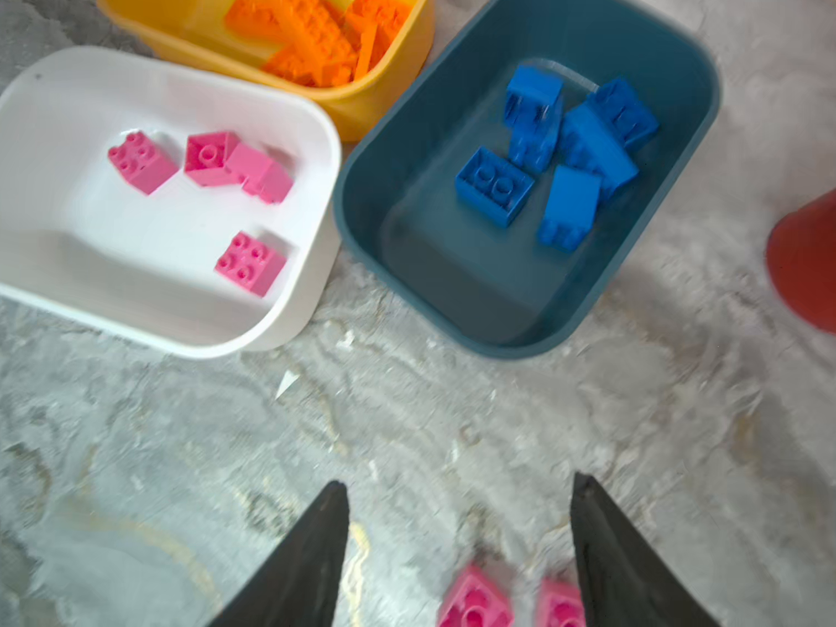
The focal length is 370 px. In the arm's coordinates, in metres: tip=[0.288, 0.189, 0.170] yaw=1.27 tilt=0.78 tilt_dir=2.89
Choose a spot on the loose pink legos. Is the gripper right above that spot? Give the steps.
Loose pink legos: at (474, 601)
Spot straight below the gripper: (461, 448)
Offset right in the image ≈ 0.006 m
Offset up in the image ≈ -0.071 m
Image right, in the arm's axes = (cos(yaw), sin(yaw)) = (cos(1.27), sin(1.27)) = (0.296, 0.955)
Image up, in the arm's axes = (-sin(yaw), cos(yaw)) = (-0.955, 0.296)
Move = offset right × image right + offset up × image up = 0.006 × (0.296, 0.955) + (-0.071) × (-0.955, 0.296) = (0.070, -0.015) m
Goal = tip + move = (0.288, 0.189) + (0.070, -0.015) = (0.358, 0.174) m
Distance to move = √(0.070² + (-0.015)²) = 0.072 m
Lined up (within 0.02 m)? 0.072 ≥ 0.02, so no
